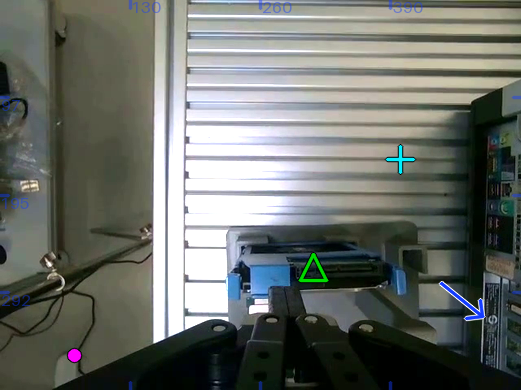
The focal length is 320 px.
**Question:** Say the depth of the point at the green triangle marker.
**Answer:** 21.3 centimetres

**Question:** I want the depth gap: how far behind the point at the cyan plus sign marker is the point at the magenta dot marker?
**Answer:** 83.7 centimetres

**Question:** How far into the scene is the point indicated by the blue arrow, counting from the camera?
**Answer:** 34.7 centimetres

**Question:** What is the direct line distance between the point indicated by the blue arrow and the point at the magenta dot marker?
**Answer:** 135.8 centimetres

